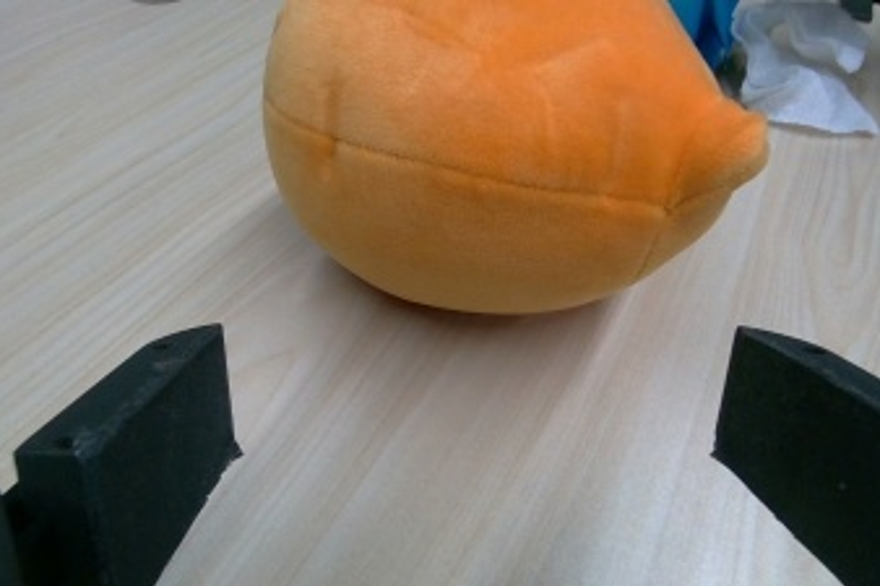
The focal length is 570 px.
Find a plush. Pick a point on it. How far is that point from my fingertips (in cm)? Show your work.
Where the fingertips would meet: at (472, 350), depth: about 11.4 cm
Plush: at (498, 144), depth: about 13.6 cm
Ahead = object depth - fingertip depth = 13.6 - 11.4 = 2.2 cm
Right of the fingertips: about 0.8 cm
Down from the fingertips: about -4.8 cm
Distance = sqrt(ahead^2 + right^2 + down^2) = sqrt(2.2^2 + 0.8^2 + (-4.8)^2) = 5.3 cm
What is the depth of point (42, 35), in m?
0.359
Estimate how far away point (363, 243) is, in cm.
16.3
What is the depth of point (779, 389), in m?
0.079
